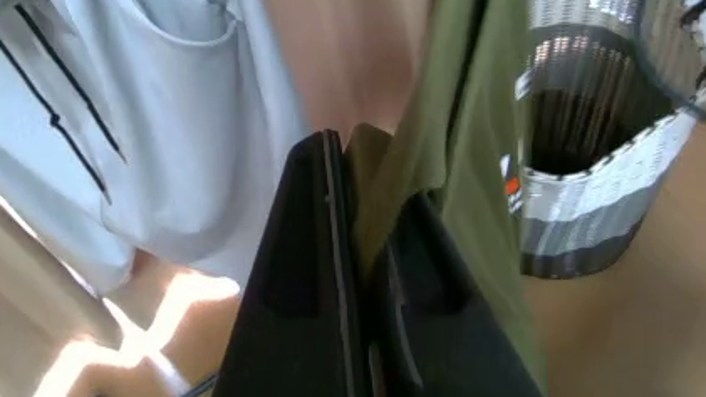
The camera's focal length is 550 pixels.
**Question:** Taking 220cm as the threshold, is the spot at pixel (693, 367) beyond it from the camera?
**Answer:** No

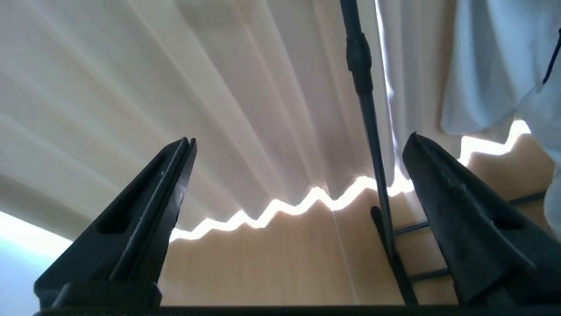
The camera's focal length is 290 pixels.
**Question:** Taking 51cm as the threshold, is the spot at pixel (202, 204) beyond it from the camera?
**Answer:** Yes

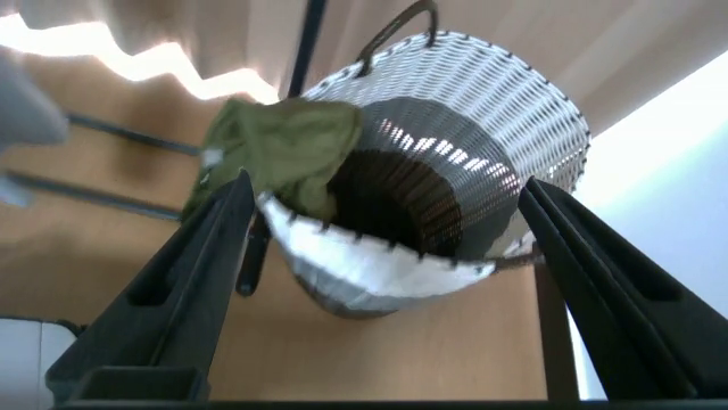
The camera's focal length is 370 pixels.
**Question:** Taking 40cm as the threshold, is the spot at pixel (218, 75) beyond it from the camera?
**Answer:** Yes

